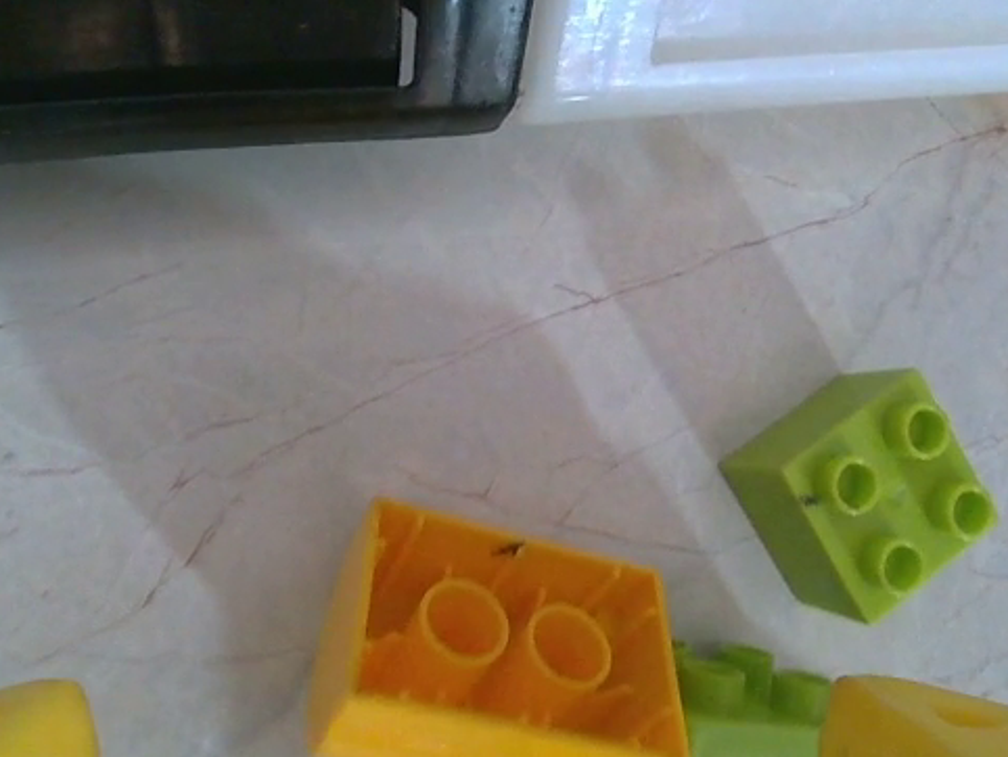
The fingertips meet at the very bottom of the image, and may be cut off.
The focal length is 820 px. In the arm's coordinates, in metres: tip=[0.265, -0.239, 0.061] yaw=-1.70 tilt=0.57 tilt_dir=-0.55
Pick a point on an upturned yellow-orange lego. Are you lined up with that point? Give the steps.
Upturned yellow-orange lego: pixel (494, 663)
Going straight down, the gripper lands at: (438, 701)
Offset right in the picture ≈ 0.011 m
Offset up in the picture ≈ 0.000 m
Picture right, in the arm's axes = (cos(yaw), sin(yaw)) = (cos(-1.70), sin(-1.70)) = (-0.129, -0.992)
Picture up, in the arm's axes = (-sin(yaw), cos(yaw)) = (0.992, -0.129)
Move = offset right × picture right + offset up × picture up = 0.011 × (-0.129, -0.992) + 0.000 × (0.992, -0.129) = (-0.001, -0.011) m
Goal = tip + move = (0.265, -0.239) + (-0.001, -0.011) = (0.264, -0.250) m
Length of the move = √((-0.001)² + (-0.011)²) = 0.011 m
Lined up (within 0.02 m)? 0.011 < 0.02, so yes
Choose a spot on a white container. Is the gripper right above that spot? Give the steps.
White container: pixel (839, 80)
Going straight down, the gripper lands at: (438, 701)
Offset right in the picture ≈ 0.061 m
Offset up in the picture ≈ 0.085 m
Picture right, in the arm's axes = (cos(yaw), sin(yaw)) = (cos(-1.70), sin(-1.70)) = (-0.129, -0.992)
Picture up, in the arm's axes = (-sin(yaw), cos(yaw)) = (0.992, -0.129)
Move = offset right × picture right + offset up × picture up = 0.061 × (-0.129, -0.992) + 0.085 × (0.992, -0.129) = (0.076, -0.071) m
Goal = tip + move = (0.265, -0.239) + (0.076, -0.071) = (0.341, -0.310) m
Length of the move = √(0.076² + (-0.071)²) = 0.104 m
Lined up (within 0.02 m)? 0.104 ≥ 0.02, so no
